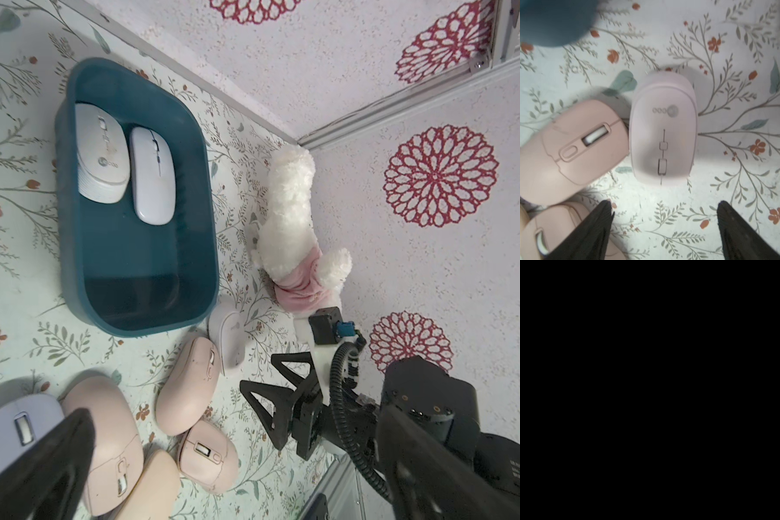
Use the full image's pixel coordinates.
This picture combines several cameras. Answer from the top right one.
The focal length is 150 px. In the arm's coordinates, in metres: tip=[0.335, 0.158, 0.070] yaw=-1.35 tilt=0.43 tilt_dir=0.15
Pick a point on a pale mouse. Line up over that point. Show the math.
Pale mouse: pixel (663, 128)
Where the gripper would land: (663, 184)
Gap right in the picture ~ -0.001 m
Gap up in the picture ~ 0.049 m
Picture right, in the arm's axes = (cos(yaw), sin(yaw)) = (cos(-1.35), sin(-1.35)) = (0.219, -0.976)
Picture up, in the arm's axes = (-sin(yaw), cos(yaw)) = (0.976, 0.219)
Move = gap right * picture right + gap up * picture up = -0.001 * (0.219, -0.976) + 0.049 * (0.976, 0.219) = (0.048, 0.012) m
Target = tip + move = (0.335, 0.158) + (0.048, 0.012) = (0.383, 0.170) m
Distance to move = sqrt(0.048**2 + 0.012**2) = 0.049 m
Lined up before moving (within 0.02 m)? 0.049 >= 0.02, so no
